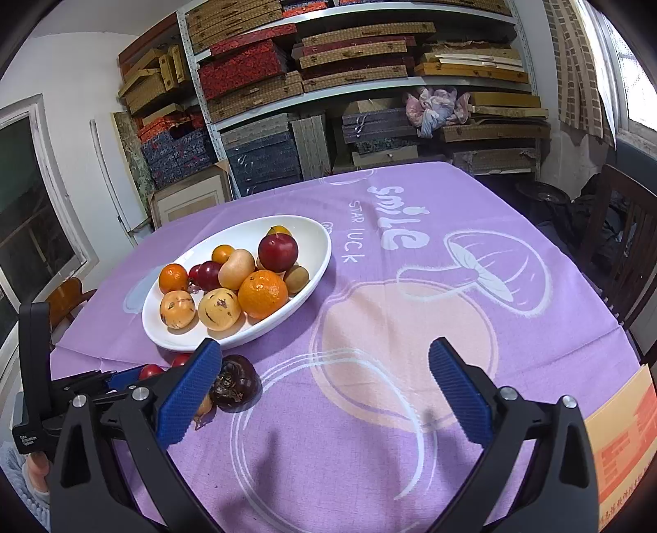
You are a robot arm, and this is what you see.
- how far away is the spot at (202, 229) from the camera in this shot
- Roughly 54.9 centimetres from the viewpoint.
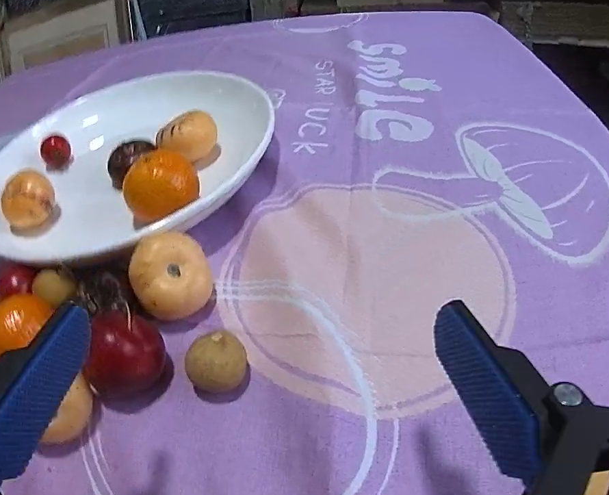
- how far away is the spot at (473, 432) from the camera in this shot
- Roughly 15.7 centimetres from the viewpoint.
